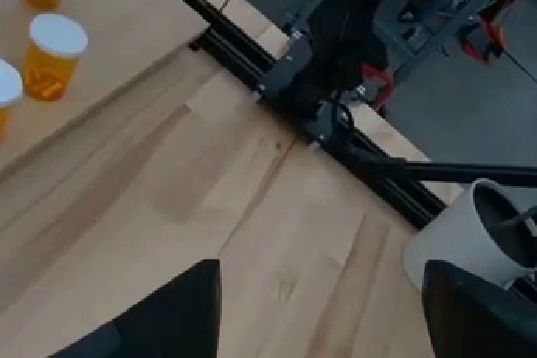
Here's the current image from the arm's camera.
What left/right and up/down correction puts the white cap at <59, 37> dead ahead of the jaws? (Unit: cm) Format: JSON Positive means right and up.
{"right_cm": -19.5, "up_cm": 4.0}

Along the approach direction, how far must the gripper still advance to reach the white cap at <59, 37>? (Unit: cm) Format: JSON
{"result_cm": 33.6}

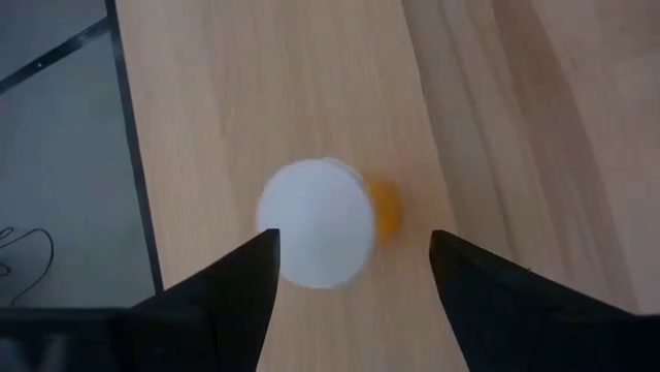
What left/right and up/down correction puts the white cap dead ahead of the jaws? (Unit: cm) Format: JSON Count right and up as positive.
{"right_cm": -1.6, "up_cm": 1.3}

Along the approach direction, how far must the gripper still advance to reach the white cap? (Unit: cm) Format: JSON
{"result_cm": 0.7}

